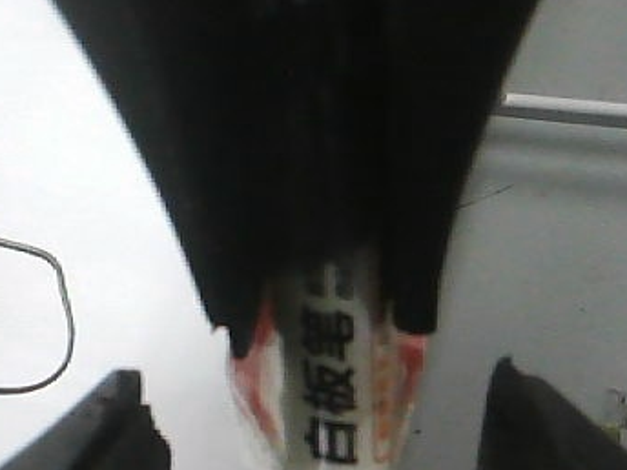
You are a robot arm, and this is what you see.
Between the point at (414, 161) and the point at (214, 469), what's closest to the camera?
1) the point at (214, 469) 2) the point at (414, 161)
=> 2) the point at (414, 161)
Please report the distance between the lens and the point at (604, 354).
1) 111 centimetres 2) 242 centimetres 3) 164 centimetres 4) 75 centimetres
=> 1) 111 centimetres
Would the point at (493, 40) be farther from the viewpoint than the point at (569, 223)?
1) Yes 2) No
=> 2) No
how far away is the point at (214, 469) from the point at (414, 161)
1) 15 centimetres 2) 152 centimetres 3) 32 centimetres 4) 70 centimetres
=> 3) 32 centimetres
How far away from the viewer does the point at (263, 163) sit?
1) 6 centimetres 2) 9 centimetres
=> 2) 9 centimetres
